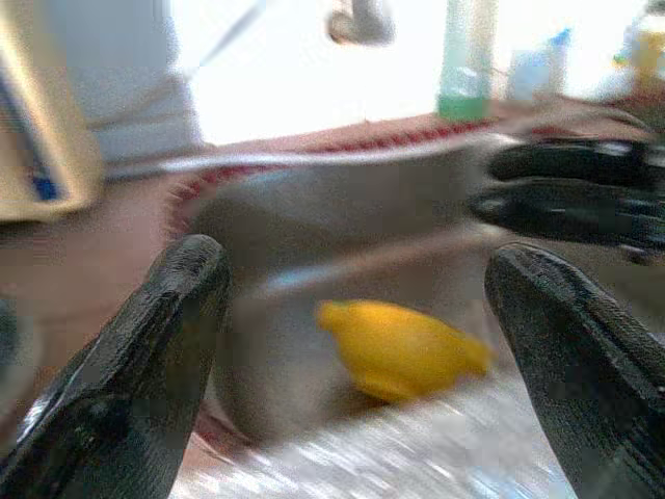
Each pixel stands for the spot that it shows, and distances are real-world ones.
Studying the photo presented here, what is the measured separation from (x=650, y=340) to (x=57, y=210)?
34.4 centimetres

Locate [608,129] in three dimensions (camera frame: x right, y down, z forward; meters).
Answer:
(0.298, -0.132, 0.452)

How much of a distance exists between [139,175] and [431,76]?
36.7 cm

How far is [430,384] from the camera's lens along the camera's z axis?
1.031 feet

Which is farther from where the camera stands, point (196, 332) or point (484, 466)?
point (484, 466)

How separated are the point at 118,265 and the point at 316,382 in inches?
7.66

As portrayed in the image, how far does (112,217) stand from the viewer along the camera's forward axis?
33.9cm

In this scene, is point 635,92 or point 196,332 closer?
point 196,332

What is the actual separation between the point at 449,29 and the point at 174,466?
50.7cm

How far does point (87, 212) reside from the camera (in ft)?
1.142

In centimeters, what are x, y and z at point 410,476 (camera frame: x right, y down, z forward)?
(2.2, 6.4, 11.9)

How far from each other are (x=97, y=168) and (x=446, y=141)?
1.125 feet

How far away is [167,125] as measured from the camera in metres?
0.447

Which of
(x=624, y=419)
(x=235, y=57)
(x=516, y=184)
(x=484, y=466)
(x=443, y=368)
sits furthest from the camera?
(x=235, y=57)

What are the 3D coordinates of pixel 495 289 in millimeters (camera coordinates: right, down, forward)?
(39, 9, 101)

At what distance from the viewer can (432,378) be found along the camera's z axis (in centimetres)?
31.5

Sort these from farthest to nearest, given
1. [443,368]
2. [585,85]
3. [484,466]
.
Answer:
1. [585,85]
2. [443,368]
3. [484,466]

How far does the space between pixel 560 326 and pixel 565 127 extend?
0.472 metres

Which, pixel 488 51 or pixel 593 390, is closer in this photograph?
pixel 593 390

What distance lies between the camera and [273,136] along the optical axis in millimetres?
493

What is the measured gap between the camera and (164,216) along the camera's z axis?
1.112 feet

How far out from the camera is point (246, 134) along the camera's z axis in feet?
1.580

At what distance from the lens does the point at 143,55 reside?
0.408m
